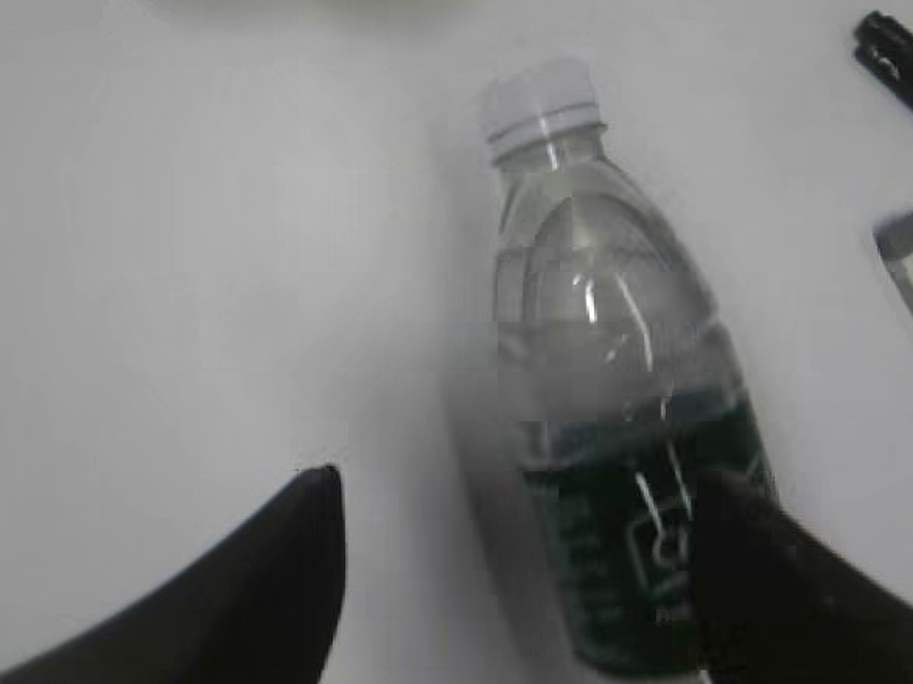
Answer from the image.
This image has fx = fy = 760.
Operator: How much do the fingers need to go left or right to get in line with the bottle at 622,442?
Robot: Right by 2.7 centimeters
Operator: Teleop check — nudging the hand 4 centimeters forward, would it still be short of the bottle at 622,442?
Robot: Yes
